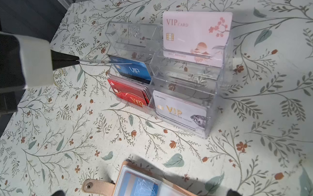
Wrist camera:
[INFO] camera depth of the point at (182, 118): 0.25 metres
[INFO] the pink card at (196, 30) camera range: 0.20 metres
[INFO] the point at (203, 57) vs the thin credit card at (103, 62) nearer camera: the point at (203, 57)
[INFO] the point at (15, 83) depth: 0.09 metres
[INFO] the white card at (179, 111) camera range: 0.24 metres
[INFO] the point at (7, 41) z distance from camera: 0.09 metres
[INFO] estimated 3D distance, the white card at (179, 111) to the pink card at (196, 30): 0.10 metres
